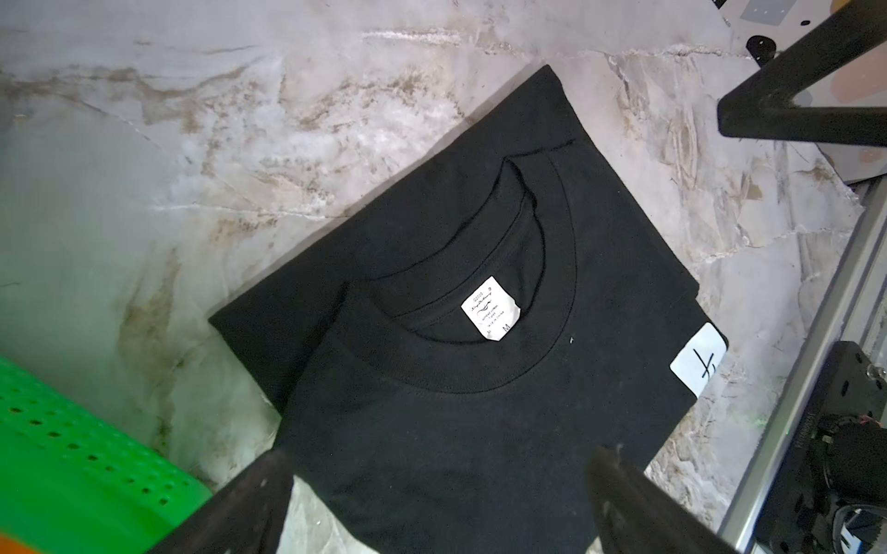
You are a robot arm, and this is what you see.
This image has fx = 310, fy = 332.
- Question for the scene: gripper goes 6 inches ahead in its facing direction — is the sticker at 491,308 still beyond it? (Y/N)
= N.
- Does the TCP fall short of the black t-shirt at 441,430 after 5 inches along its heading? (Y/N)
= N.
- Should you shift left or right to be lined up with the sticker at 491,308?
= right
